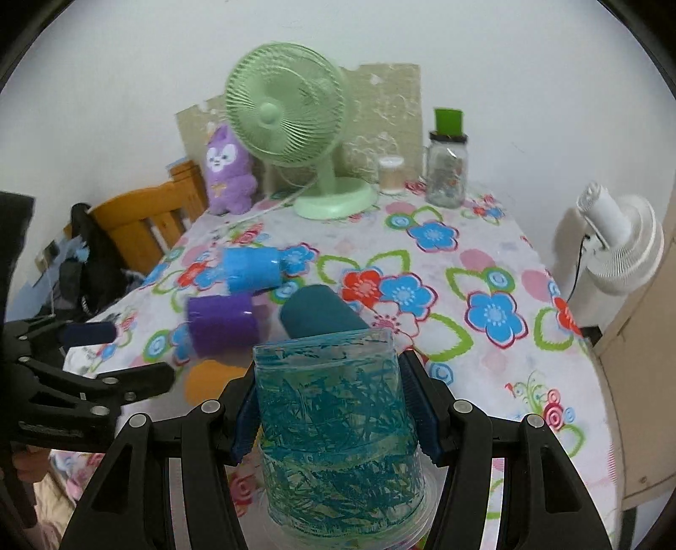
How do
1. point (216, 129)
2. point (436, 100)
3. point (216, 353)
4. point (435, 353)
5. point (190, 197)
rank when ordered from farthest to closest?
point (190, 197), point (216, 129), point (436, 100), point (216, 353), point (435, 353)

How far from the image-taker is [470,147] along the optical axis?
1.535ft

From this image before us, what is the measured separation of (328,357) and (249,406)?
0.108ft

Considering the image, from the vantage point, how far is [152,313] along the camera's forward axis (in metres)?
0.344

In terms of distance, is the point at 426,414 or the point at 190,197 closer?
the point at 426,414

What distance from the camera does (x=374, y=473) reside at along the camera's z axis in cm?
6.1

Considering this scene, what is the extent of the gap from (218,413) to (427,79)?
60.9cm

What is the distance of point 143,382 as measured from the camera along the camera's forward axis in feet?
0.336

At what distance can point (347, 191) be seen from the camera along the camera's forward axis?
0.491 meters

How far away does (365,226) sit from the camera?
424 mm

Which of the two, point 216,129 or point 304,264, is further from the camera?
point 216,129

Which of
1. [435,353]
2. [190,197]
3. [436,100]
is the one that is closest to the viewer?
[435,353]

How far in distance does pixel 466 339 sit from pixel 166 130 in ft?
2.649

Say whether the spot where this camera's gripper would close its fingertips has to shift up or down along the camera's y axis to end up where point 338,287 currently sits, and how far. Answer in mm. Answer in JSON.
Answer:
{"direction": "up", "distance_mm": 38}

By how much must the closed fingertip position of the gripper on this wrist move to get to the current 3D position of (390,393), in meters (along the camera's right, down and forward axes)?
(0.016, -0.004, -0.054)

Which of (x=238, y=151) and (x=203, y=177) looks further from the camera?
(x=203, y=177)

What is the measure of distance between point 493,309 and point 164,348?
1.376ft

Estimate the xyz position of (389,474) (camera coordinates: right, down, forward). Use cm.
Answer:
(1.6, 5.5, 6.2)

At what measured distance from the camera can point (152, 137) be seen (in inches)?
19.98

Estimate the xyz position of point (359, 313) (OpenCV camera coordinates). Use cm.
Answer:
(2.7, 2.7, 29.1)

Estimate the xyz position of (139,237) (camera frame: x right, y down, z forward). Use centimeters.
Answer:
(-69.6, -18.4, 71.6)

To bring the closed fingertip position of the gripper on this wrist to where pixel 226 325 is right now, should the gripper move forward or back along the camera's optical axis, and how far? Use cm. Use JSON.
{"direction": "forward", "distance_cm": 11.3}

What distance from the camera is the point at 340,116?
304 millimetres

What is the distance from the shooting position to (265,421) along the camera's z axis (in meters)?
0.075

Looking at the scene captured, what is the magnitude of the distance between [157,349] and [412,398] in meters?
0.343

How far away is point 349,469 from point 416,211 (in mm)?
453

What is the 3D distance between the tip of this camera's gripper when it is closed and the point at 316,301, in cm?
11.7
